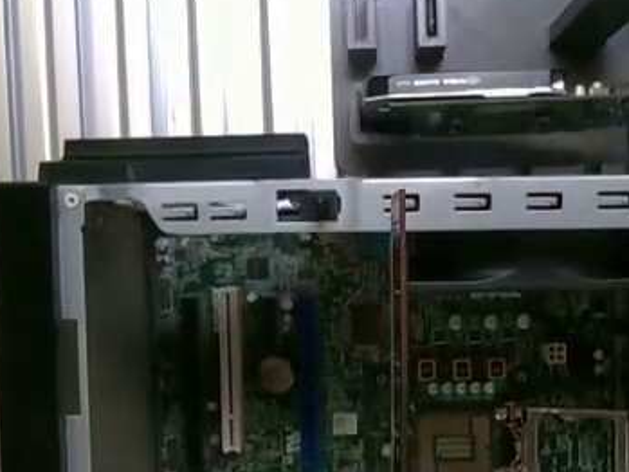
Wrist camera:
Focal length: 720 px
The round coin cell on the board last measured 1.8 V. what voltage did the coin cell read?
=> 1.8 V
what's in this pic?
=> An open desktop computer case with a green circuit board inside and a striped, bright background behind it at the upper left.
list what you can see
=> Metal case frame, green circuit board, white slot, blue slot, coin cell battery, an upright board seen edge-on, and dark plastic parts.
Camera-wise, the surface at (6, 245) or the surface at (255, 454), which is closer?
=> The surface at (6, 245).
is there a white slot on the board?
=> Yes, on the left side.
